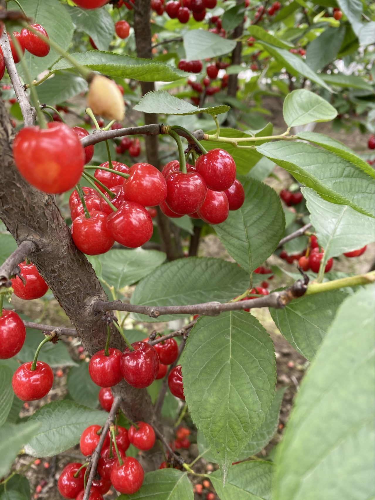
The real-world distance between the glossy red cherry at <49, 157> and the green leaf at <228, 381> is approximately 139 mm.
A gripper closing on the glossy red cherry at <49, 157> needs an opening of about 20 mm.
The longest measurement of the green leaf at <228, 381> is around 83 mm.
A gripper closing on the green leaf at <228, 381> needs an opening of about 44 mm.
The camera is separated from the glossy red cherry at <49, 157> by 130 mm.
